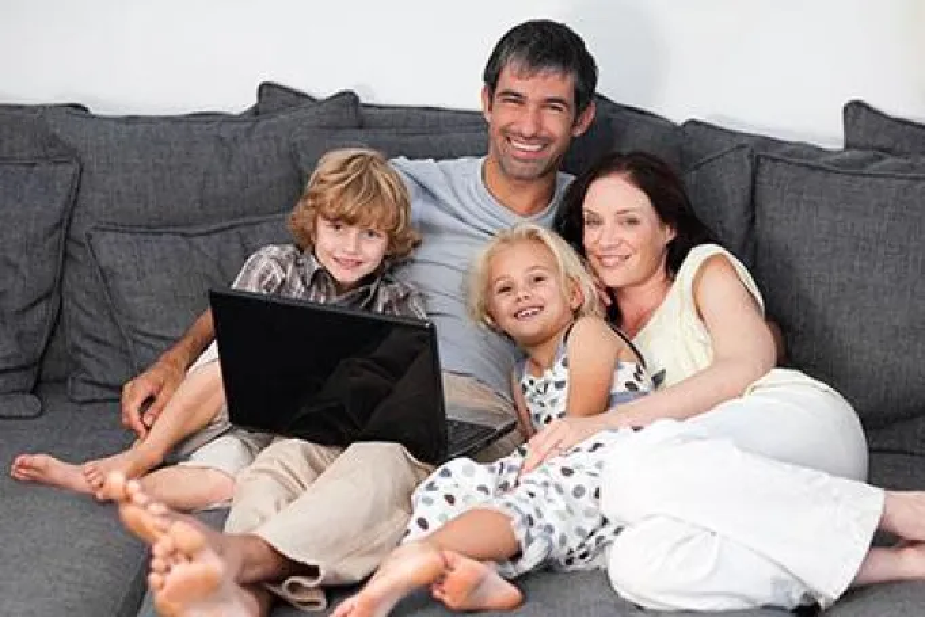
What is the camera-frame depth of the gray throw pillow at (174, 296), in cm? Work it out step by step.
Edge pixels: (87, 236), (287, 236)
Actual size parallel to the image plane ~ 33.6 cm
Apparent size = 287 - 87 = 200 px
Focal length ~ 1680 px
Distance = focal length * actual size / apparent size = 1680 * 33.6 / 200 = 282.2 cm
